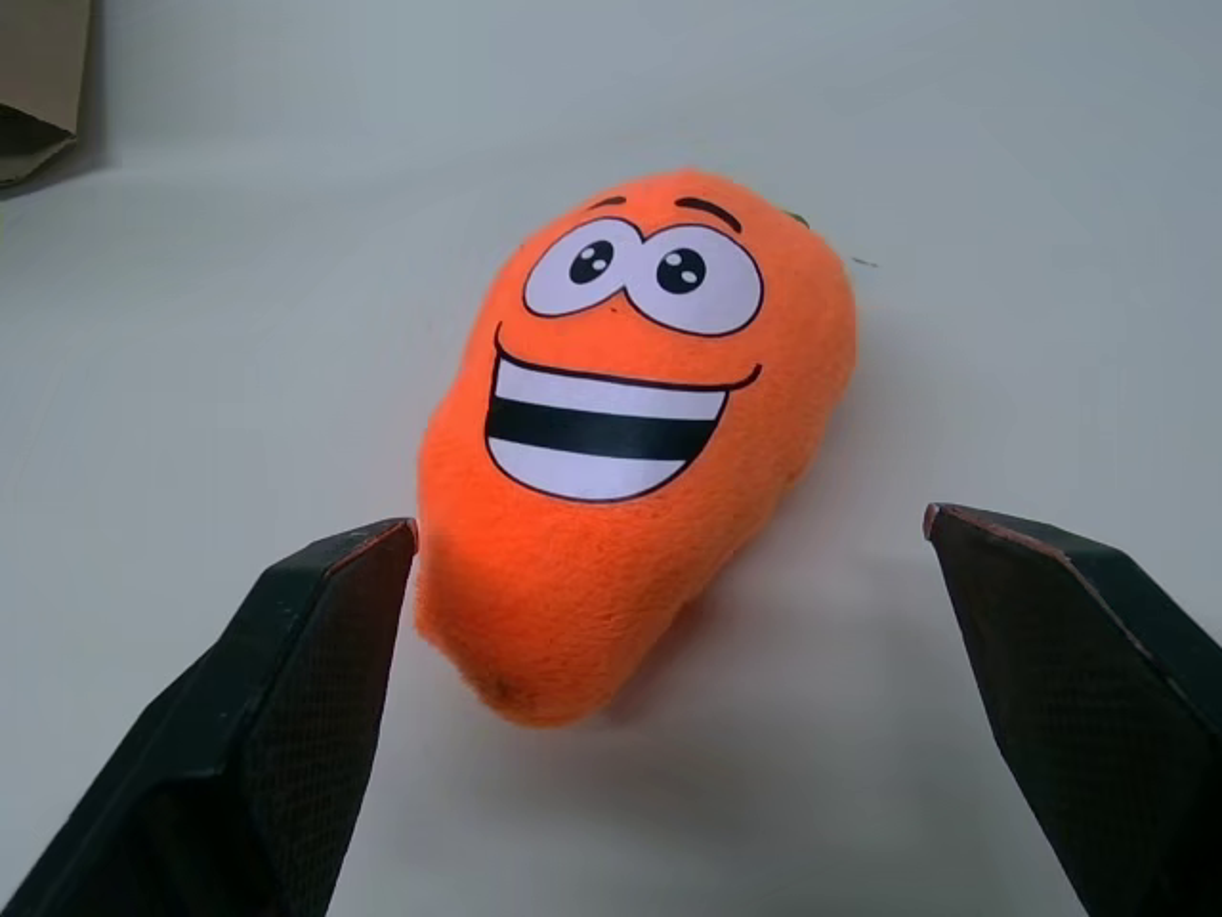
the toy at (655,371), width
Approx. 5.4 centimetres
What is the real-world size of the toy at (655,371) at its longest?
Approx. 8.7 centimetres
